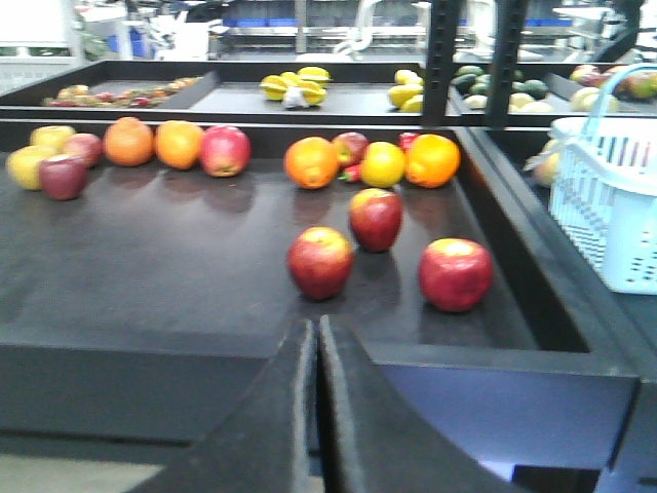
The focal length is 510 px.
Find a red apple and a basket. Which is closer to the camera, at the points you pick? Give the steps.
Red apple: pixel (375, 207), depth ≈ 66.4 cm
Basket: pixel (603, 197), depth ≈ 59.1 cm
Compare the depths: 59.1 < 66.4
Answer: basket
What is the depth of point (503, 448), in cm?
41.7
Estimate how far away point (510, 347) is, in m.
0.517
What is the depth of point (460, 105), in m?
1.179
